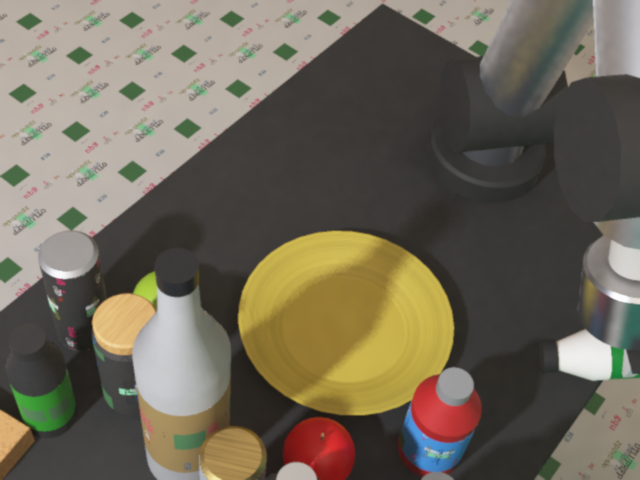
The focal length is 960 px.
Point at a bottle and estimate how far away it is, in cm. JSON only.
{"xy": [40, 382], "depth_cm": 81.7}
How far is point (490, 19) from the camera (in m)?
2.56
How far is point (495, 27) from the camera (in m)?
2.54
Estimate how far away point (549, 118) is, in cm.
103.5
